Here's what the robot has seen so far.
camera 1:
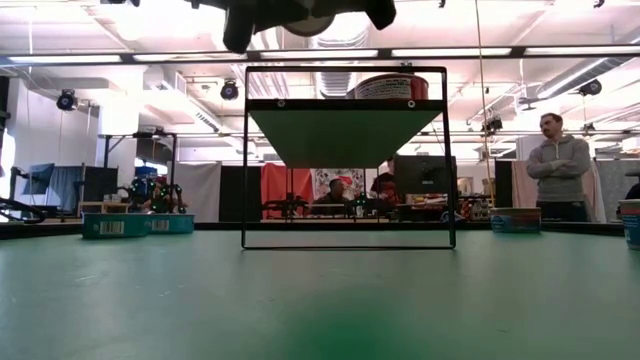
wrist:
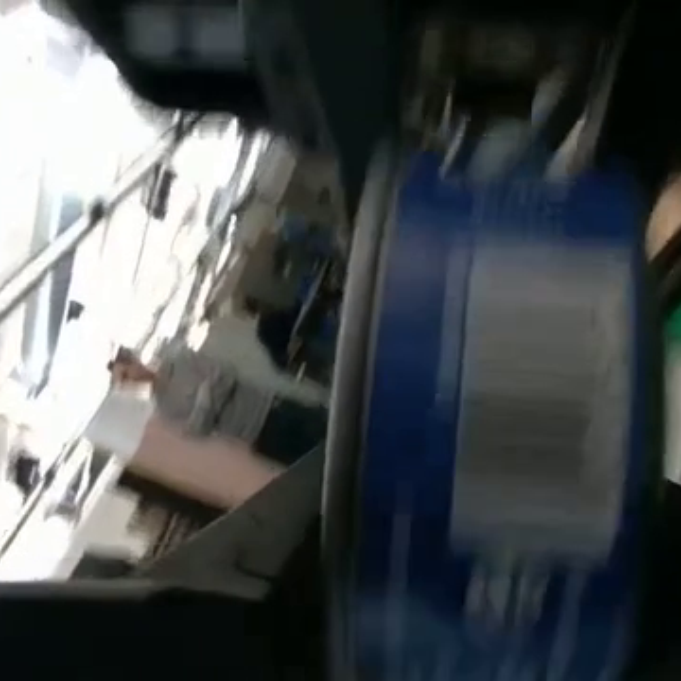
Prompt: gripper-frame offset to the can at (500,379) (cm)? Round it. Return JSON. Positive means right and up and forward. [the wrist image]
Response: {"right_cm": 0, "up_cm": 3, "forward_cm": -3}

